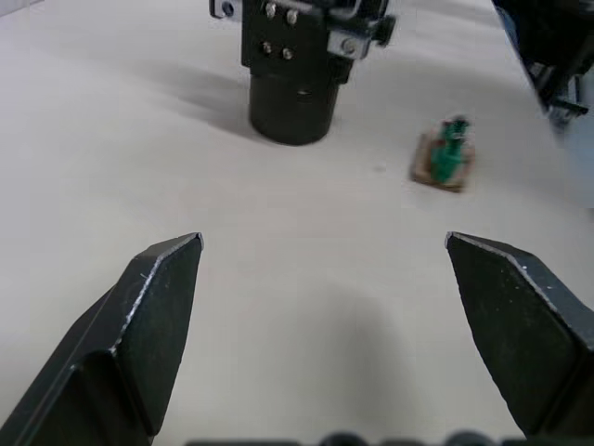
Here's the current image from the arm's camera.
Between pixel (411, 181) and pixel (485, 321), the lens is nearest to pixel (485, 321).
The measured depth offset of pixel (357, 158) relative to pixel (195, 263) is 10.3 cm.
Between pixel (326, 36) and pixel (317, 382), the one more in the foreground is pixel (317, 382).
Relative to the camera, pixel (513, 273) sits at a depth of 7.2 cm.
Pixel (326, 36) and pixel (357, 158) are 6.5 cm apart.
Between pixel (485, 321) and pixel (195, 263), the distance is 7.0 cm.
